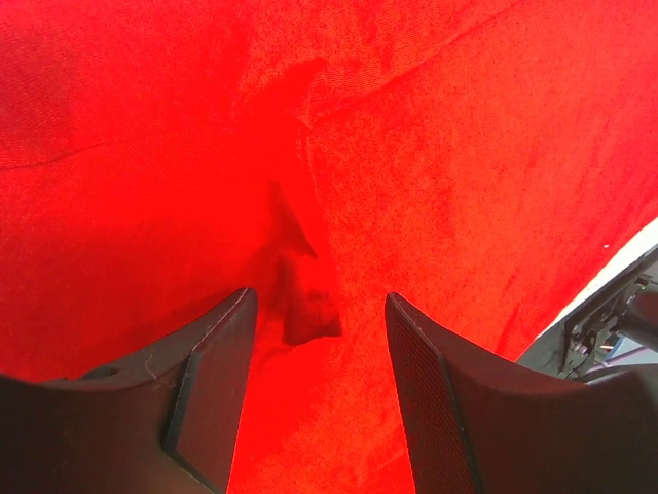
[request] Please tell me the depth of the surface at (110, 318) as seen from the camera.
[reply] Approx. 133 millimeters.
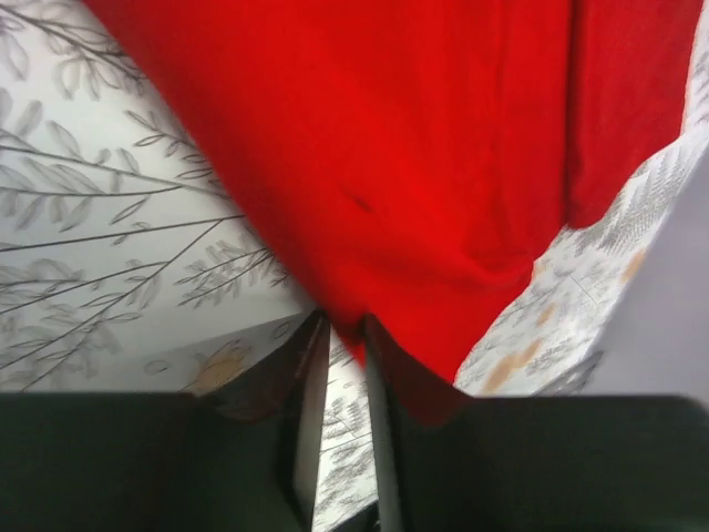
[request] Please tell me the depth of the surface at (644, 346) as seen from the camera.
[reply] Approx. 483 millimeters.
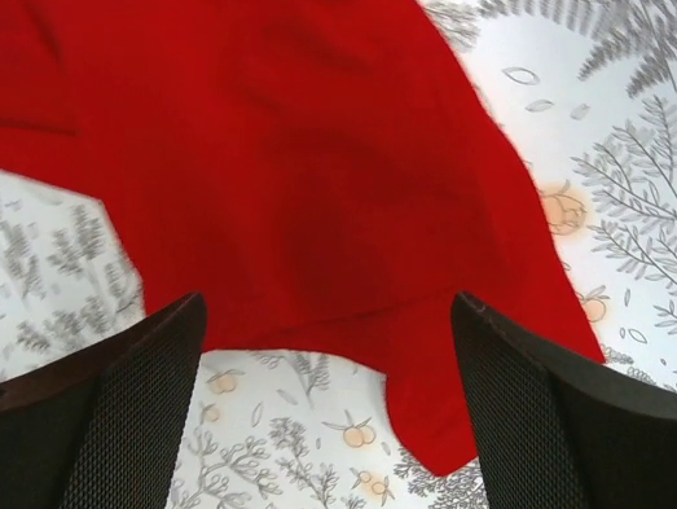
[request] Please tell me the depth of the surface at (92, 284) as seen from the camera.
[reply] Approx. 236 millimeters.
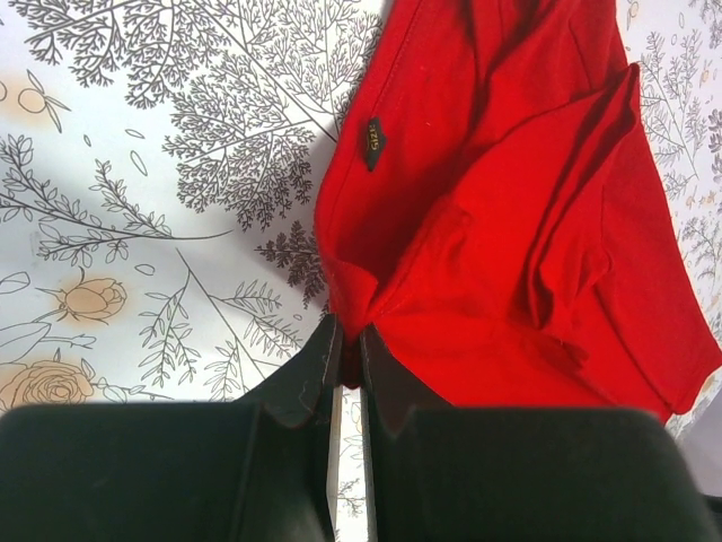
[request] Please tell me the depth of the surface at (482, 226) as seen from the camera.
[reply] Approx. 240 millimeters.
